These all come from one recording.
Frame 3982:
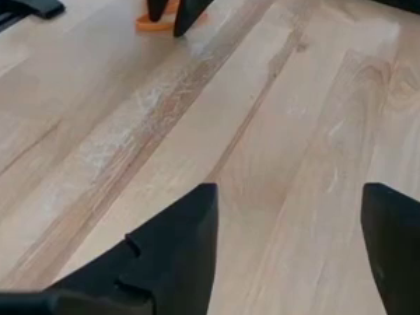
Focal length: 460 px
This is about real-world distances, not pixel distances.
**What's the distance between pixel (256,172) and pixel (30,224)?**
approx. 143 millimetres

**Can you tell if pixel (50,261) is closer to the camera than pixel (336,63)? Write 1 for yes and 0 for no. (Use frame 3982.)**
1

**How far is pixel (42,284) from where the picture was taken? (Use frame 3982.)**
approx. 244 millimetres

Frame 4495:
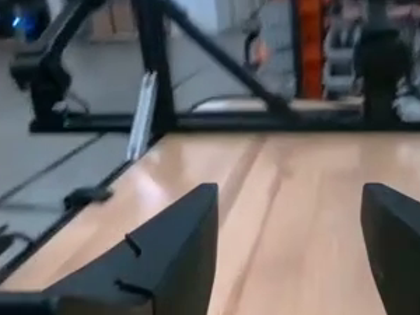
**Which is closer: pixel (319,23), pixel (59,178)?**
pixel (319,23)

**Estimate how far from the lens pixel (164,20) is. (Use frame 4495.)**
approx. 728 millimetres

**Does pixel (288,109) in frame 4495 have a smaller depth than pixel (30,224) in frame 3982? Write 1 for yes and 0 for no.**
0

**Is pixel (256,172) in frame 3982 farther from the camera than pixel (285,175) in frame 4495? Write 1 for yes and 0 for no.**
0

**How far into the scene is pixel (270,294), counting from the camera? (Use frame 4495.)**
approx. 385 millimetres

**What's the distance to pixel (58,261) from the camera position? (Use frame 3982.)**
approx. 254 millimetres

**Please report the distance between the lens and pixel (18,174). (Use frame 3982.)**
approx. 293 millimetres

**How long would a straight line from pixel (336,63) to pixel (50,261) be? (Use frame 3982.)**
approx. 294 millimetres

